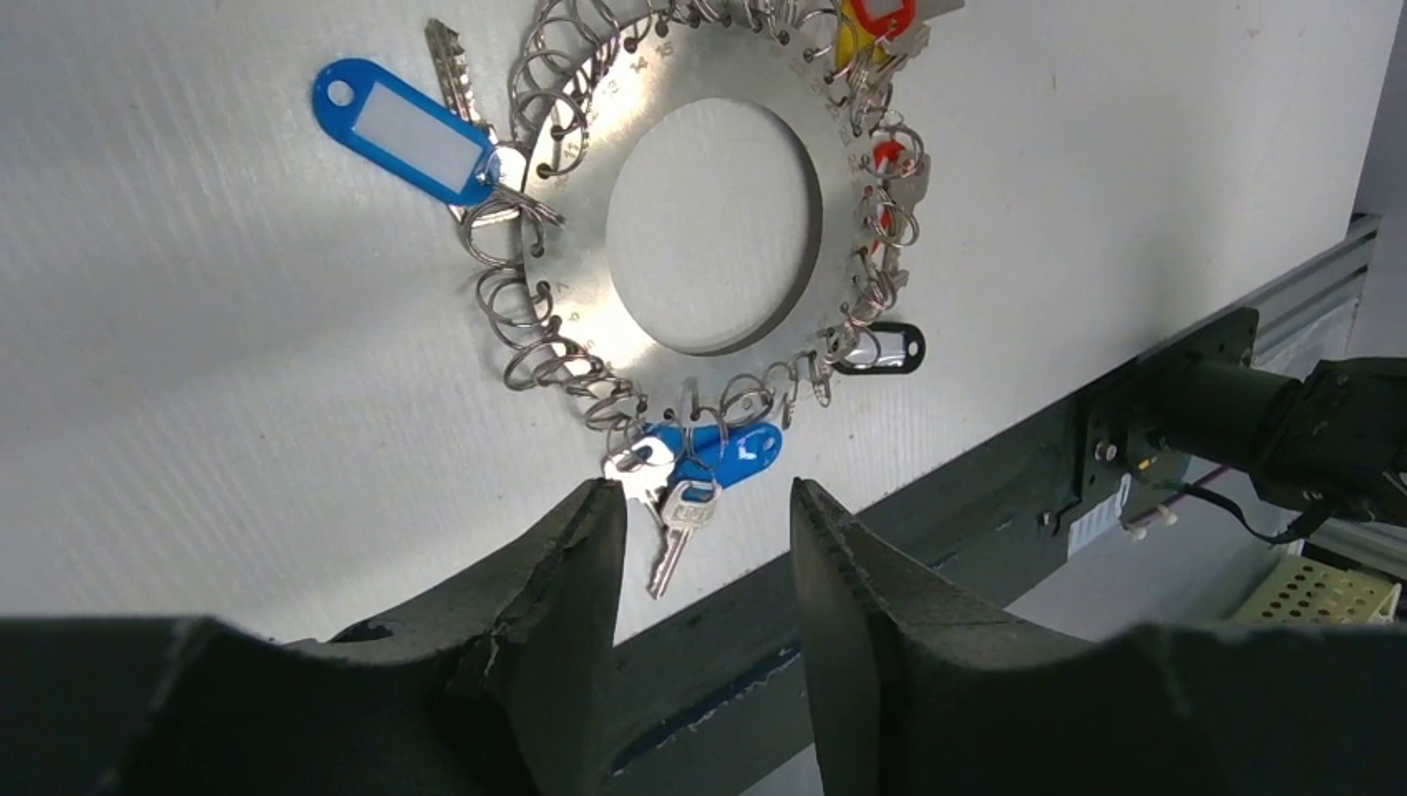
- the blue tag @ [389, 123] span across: 2 cm.
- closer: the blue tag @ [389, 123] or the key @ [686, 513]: The blue tag.
